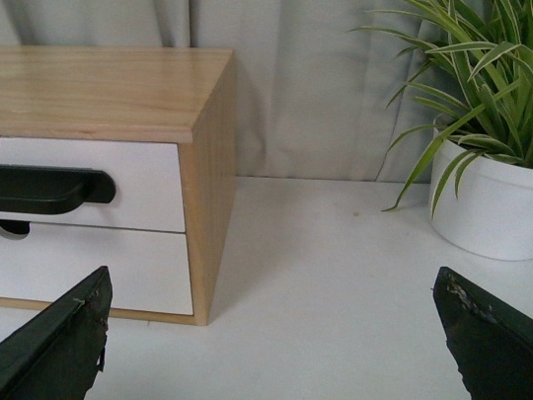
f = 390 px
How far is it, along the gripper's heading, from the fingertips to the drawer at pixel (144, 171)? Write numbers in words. nineteen centimetres
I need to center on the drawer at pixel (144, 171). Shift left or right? left
